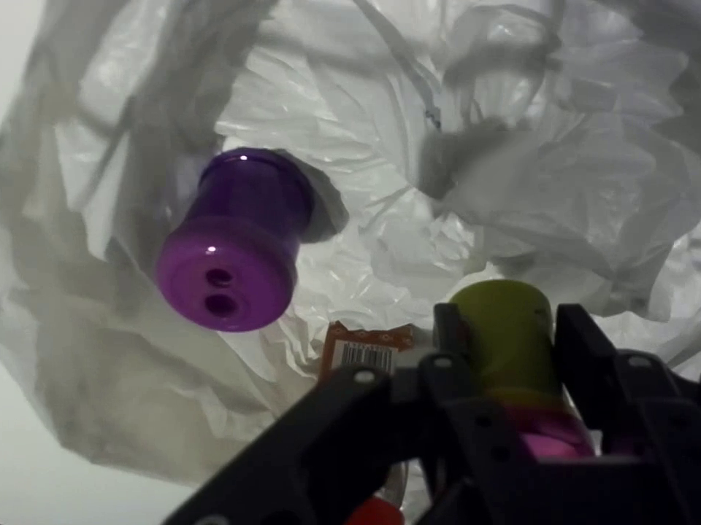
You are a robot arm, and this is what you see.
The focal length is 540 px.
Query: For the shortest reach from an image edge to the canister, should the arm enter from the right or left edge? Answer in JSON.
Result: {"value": "left"}
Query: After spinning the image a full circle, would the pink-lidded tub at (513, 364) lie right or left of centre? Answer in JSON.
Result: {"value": "right"}
